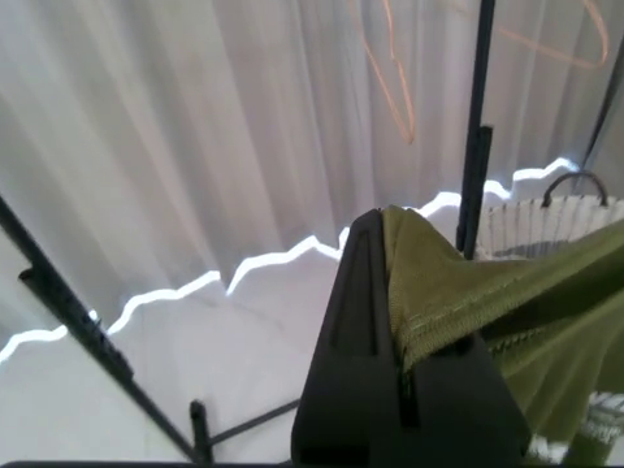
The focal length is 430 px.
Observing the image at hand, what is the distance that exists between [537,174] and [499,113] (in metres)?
0.45

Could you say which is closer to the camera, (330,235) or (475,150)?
(475,150)

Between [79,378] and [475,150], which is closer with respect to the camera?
[475,150]

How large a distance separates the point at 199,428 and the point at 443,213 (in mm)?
1179

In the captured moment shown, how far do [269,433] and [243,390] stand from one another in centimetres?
16.3

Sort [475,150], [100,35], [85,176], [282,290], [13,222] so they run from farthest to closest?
[282,290] → [85,176] → [100,35] → [475,150] → [13,222]

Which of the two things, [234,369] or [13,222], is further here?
[234,369]

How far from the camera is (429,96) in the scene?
1.41 meters

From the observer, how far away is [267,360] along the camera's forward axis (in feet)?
4.30

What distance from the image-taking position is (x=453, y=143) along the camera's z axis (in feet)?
5.15

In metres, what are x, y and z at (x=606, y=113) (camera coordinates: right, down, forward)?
(1.100, -0.451, 1.469)

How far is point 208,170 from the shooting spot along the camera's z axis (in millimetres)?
1362

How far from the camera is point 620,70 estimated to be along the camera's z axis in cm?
139.6

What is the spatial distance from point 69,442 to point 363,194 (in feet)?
3.85

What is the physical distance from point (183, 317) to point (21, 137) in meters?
0.71

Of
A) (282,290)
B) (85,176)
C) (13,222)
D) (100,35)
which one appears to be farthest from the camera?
(282,290)

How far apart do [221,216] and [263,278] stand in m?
0.28

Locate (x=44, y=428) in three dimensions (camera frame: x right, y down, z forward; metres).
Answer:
(-0.757, 0.555, 1.252)

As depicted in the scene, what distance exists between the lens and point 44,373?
1.39 m

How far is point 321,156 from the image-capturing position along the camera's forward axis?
55.17 inches

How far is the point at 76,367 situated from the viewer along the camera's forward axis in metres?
1.40

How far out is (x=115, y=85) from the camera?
113.1cm

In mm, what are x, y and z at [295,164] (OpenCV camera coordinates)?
(-50, -236, 1439)
